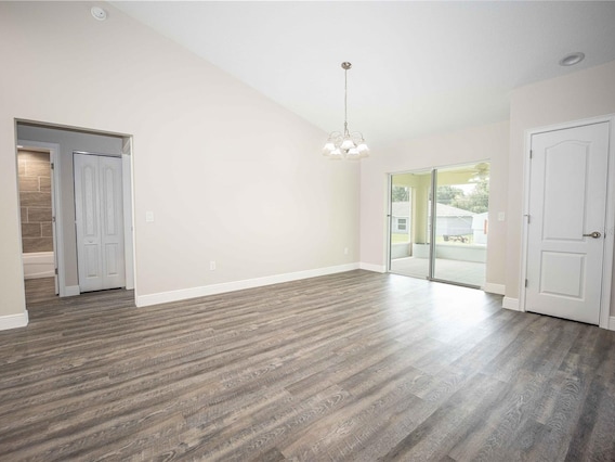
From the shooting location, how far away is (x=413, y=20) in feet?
10.1

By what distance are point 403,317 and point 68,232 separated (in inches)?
203

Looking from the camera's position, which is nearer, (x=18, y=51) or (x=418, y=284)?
(x=18, y=51)

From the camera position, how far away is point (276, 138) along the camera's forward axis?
202 inches

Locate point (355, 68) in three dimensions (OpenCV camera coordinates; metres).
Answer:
(0.64, -2.22, 3.91)

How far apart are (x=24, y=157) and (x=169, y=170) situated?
14.6 feet

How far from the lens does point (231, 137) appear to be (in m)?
4.53

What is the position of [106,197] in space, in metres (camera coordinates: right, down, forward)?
(-3.47, -0.57, 4.65)

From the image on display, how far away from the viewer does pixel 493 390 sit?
2.11m

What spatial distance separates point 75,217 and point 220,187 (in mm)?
2416

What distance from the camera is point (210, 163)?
4324mm

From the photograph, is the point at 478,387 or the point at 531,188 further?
the point at 531,188

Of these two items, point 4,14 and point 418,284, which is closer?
point 4,14

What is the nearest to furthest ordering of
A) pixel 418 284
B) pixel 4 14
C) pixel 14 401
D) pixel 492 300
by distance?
pixel 14 401
pixel 4 14
pixel 492 300
pixel 418 284

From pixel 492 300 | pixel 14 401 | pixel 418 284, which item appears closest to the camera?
pixel 14 401

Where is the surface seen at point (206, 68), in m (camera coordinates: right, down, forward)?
(-1.56, -2.47, 4.22)

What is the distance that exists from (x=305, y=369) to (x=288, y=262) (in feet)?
10.4

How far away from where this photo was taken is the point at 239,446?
152 cm

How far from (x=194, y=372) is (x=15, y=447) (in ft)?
3.39

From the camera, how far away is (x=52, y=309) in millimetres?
3634

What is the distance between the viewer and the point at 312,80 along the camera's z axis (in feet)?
14.2

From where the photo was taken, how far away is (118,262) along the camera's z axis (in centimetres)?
480

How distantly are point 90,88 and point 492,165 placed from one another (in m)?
5.88
